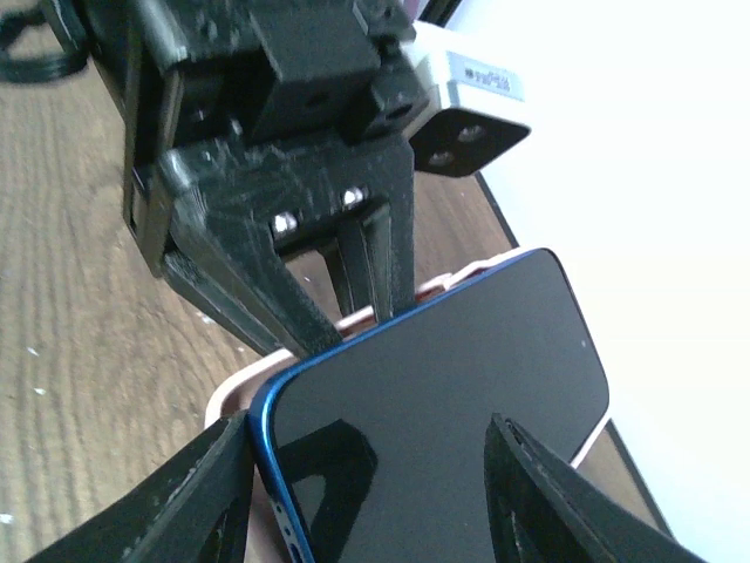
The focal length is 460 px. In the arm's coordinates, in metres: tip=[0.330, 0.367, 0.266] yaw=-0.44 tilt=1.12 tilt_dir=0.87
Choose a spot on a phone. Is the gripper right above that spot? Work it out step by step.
Phone: pixel (368, 433)
Spot straight below the gripper: (372, 450)
Error right in the picture ≈ -0.001 m
Error up in the picture ≈ 0.004 m
Picture right, in the arm's axes = (cos(yaw), sin(yaw)) = (cos(-0.44), sin(-0.44)) = (0.905, -0.426)
Picture up, in the arm's axes = (-sin(yaw), cos(yaw)) = (0.426, 0.905)
Move = error right * picture right + error up * picture up = -0.001 * (0.905, -0.426) + 0.004 * (0.426, 0.905) = (0.001, 0.004) m
New position = tip + move = (0.330, 0.367) + (0.001, 0.004) = (0.331, 0.371) m
Distance to move = sqrt(0.001^2 + 0.004^2) = 0.004 m
Lined up (within 0.02 m)? 0.004 < 0.02, so yes
